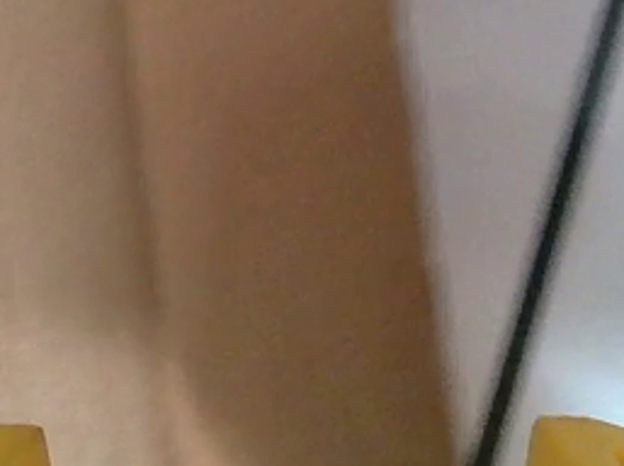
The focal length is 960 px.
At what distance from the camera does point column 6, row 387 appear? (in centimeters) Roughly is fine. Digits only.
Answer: 14
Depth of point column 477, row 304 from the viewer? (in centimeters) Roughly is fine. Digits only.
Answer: 14
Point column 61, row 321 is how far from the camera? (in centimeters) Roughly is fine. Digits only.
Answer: 14
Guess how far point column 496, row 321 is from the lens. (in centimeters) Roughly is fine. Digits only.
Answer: 14
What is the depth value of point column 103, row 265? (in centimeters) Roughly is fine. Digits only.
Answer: 14
